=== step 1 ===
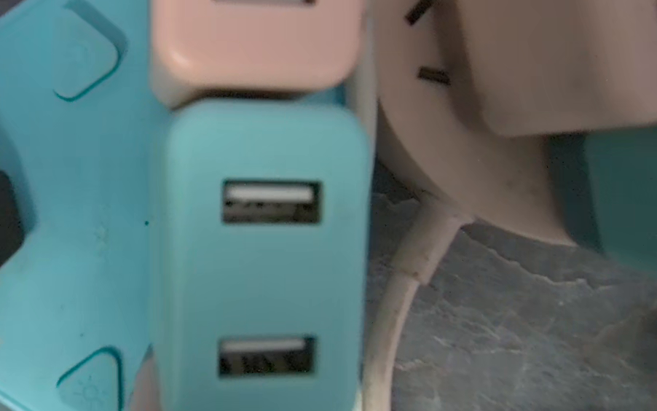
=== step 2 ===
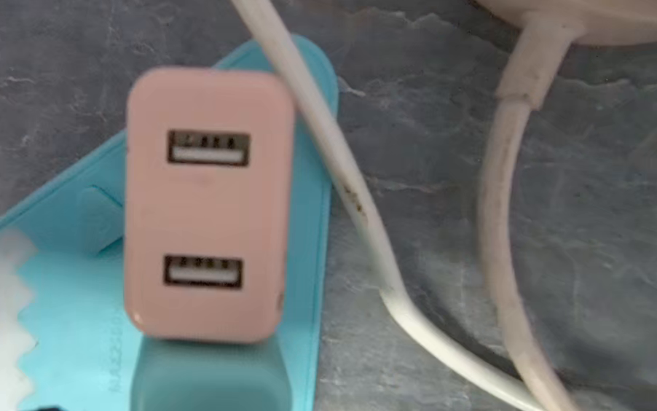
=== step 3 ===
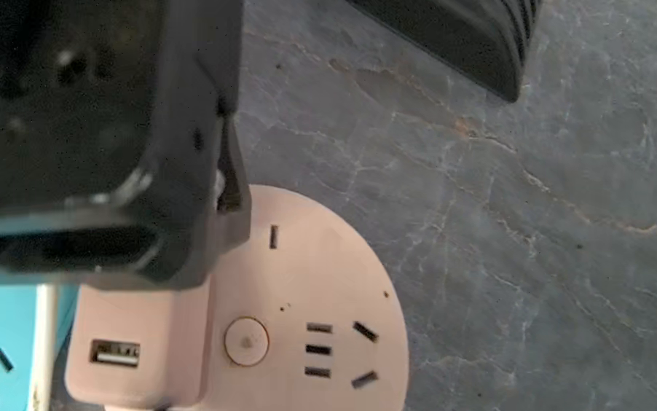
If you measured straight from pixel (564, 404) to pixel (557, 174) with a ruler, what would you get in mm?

100 millimeters

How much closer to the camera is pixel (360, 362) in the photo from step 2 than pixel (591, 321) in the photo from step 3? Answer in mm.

111 millimeters

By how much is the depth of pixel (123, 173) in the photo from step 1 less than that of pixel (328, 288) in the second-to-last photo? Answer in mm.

65 millimeters

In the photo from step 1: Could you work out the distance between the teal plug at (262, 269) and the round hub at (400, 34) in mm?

71 millimeters

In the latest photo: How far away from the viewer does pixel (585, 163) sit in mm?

286 millimeters

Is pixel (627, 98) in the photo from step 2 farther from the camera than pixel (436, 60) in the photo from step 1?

Yep

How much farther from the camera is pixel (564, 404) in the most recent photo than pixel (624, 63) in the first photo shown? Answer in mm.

183 millimeters

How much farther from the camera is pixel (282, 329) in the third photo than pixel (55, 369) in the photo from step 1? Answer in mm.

46 millimeters

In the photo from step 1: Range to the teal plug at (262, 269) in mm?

60 millimeters

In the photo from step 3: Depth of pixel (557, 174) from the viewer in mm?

278 millimeters

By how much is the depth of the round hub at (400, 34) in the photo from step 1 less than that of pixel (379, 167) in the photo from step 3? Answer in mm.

124 millimeters

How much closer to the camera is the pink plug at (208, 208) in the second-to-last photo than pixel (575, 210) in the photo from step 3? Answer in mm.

205 millimeters

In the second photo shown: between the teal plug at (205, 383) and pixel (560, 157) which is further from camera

Pixel (560, 157)

